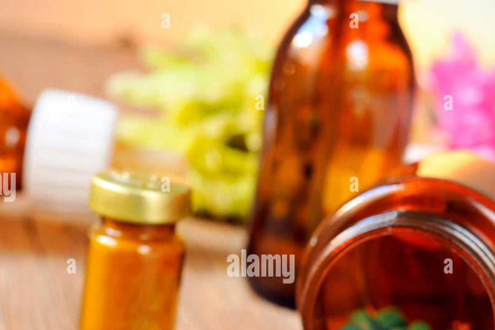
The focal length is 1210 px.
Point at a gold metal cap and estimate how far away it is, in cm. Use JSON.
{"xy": [138, 198], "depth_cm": 25.0}
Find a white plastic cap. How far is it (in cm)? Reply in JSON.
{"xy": [66, 146], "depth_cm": 32.9}
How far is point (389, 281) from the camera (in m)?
0.296
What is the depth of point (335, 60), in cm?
29.7
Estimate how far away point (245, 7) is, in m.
0.451
